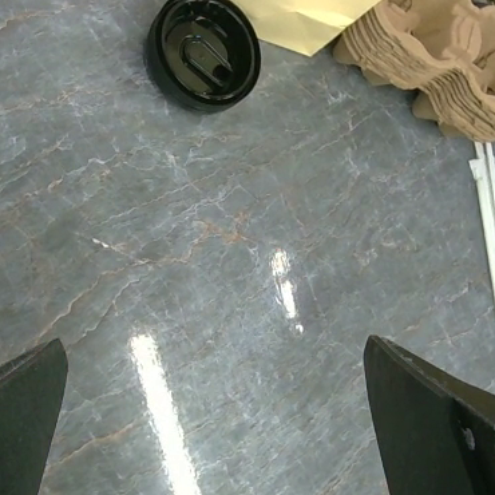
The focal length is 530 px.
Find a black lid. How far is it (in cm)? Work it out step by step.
Location: (204, 59)
Endpoints: (162, 11), (245, 94)
Size in the image = √((245 − 162)² + (94 − 11)²) = 117 px
Real size ≈ 8.6 cm
Depth = focal length × real size ÷ size in the image = 530 × 8.6 ÷ 117 = 39.0 cm
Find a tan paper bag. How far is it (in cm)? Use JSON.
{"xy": [299, 6], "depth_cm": 41.3}
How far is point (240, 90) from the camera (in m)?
0.413
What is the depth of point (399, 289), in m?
0.519
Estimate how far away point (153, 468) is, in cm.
39.4
